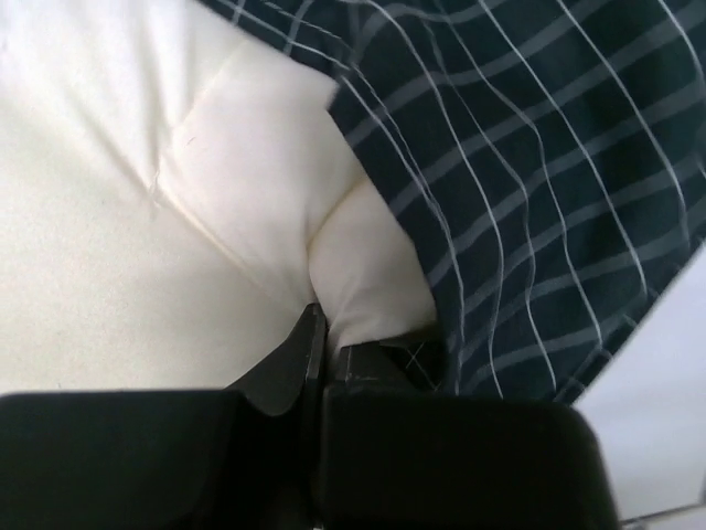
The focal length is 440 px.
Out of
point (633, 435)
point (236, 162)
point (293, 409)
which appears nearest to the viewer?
point (293, 409)

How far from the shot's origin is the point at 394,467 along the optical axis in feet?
0.099

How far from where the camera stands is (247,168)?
178 mm

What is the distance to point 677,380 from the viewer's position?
1.315ft

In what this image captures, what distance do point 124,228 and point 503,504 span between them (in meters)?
0.187

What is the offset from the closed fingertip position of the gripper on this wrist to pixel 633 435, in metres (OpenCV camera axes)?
(0.275, 0.144, 0.251)

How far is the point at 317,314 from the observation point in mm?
135

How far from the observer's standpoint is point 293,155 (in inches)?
7.00

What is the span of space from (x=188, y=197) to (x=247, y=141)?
0.111 ft

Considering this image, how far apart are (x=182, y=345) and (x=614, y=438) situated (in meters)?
0.399

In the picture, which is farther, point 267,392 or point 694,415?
point 694,415

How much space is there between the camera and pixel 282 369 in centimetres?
9.0

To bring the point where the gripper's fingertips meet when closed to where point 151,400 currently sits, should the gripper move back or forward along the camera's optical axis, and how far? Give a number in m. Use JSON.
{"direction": "back", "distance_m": 0.116}

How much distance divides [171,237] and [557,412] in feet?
0.582

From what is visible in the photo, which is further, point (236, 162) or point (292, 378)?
point (236, 162)

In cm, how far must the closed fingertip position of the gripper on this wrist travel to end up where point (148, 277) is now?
8.7

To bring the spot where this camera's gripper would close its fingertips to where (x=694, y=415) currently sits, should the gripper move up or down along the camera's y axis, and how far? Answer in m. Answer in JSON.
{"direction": "down", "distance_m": 0.133}

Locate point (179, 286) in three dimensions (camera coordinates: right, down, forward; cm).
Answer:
(-7.3, 0.9, 18.5)

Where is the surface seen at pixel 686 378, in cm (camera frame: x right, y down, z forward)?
(32.2, 10.7, 40.4)

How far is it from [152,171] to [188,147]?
1.8 cm

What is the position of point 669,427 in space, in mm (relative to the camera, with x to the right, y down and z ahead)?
(313, 159, 414)

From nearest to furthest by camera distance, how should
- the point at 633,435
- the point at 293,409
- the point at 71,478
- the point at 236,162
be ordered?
the point at 71,478 < the point at 293,409 < the point at 236,162 < the point at 633,435

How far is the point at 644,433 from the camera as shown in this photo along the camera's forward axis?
40.4 centimetres

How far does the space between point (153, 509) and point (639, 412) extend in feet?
1.567

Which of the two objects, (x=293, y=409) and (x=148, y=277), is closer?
(x=293, y=409)

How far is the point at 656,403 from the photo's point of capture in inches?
15.72

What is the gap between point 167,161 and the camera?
0.179 meters
